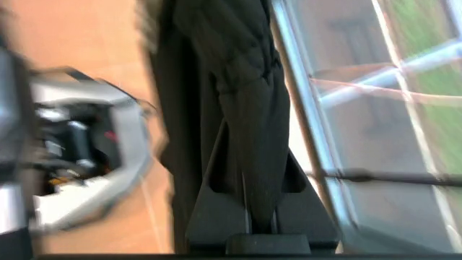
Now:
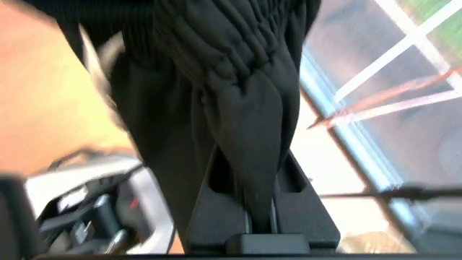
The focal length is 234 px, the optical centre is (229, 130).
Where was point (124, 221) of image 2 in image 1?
[96, 149]
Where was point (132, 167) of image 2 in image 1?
[118, 99]
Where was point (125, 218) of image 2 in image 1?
[97, 147]
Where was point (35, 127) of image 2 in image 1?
[16, 32]
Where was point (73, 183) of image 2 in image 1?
[53, 99]
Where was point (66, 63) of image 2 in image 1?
out of view
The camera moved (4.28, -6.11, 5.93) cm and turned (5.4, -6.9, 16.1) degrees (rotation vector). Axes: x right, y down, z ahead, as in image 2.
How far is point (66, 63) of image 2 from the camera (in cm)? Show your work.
Match in image 1: out of view, so can't triangulate
Depth ≈ 125.7 cm
